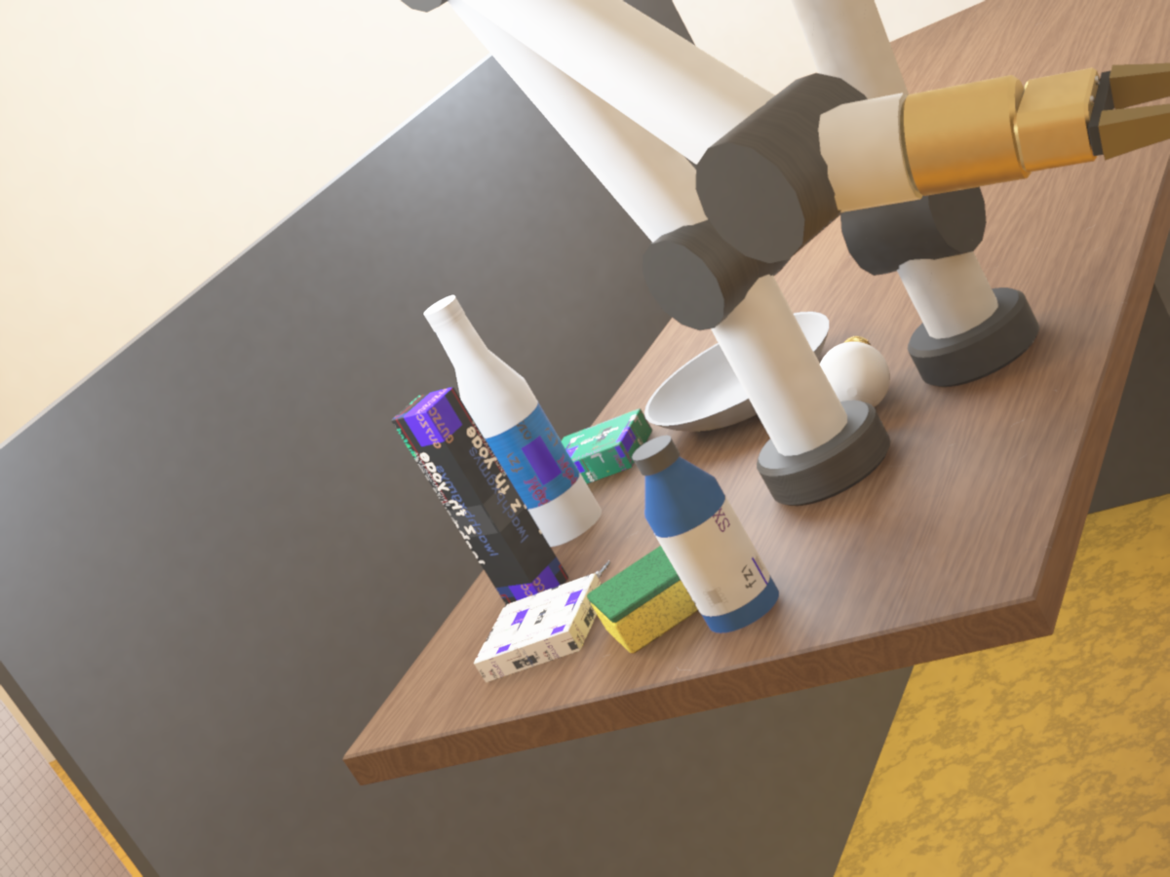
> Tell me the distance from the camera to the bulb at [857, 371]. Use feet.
4.7 feet
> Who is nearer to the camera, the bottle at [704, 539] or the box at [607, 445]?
The bottle
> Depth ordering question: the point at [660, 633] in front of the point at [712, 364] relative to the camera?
Yes
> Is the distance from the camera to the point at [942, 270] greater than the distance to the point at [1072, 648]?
No
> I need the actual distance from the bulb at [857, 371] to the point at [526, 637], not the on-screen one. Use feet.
1.1 feet
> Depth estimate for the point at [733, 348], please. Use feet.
4.4 feet
